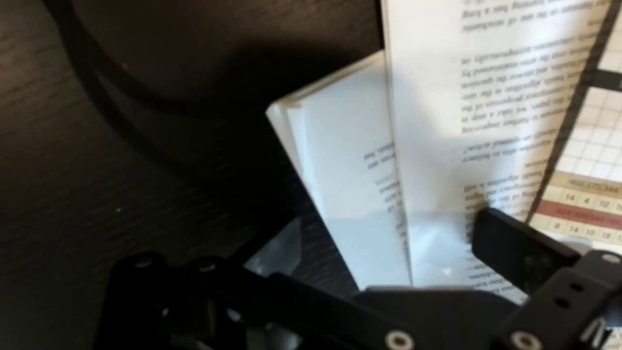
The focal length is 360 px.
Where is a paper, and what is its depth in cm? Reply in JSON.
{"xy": [331, 122], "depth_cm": 13.1}
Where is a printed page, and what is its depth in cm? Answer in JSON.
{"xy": [489, 55], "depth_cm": 12.4}
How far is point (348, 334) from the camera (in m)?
0.073
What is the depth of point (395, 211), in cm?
14.4
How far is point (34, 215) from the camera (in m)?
0.133
